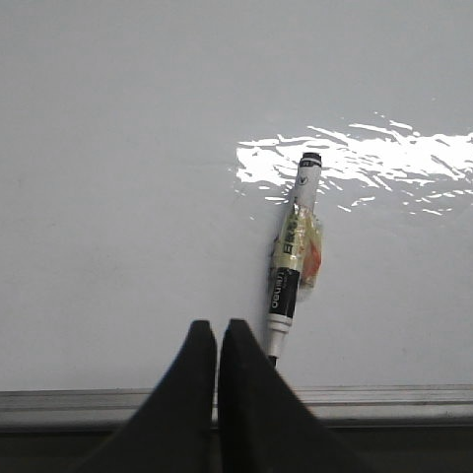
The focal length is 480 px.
1. What is the separation between the fingertips and the blank whiteboard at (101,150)?
A. 7.1 cm B. 25.4 cm C. 3.7 cm D. 13.4 cm
B.
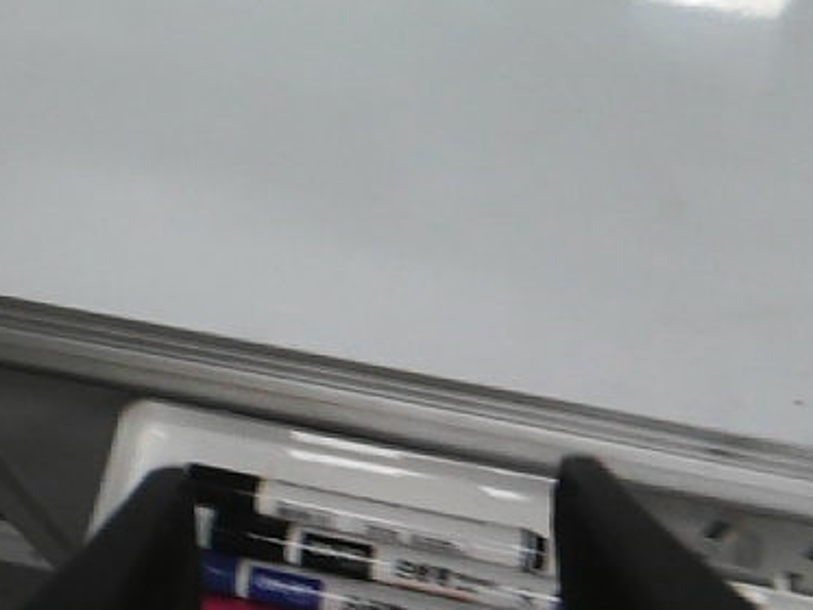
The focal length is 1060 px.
2. What is the separation between the fingertips and the blank whiteboard at (613,79)?
A. 15.4 cm B. 9.2 cm
A.
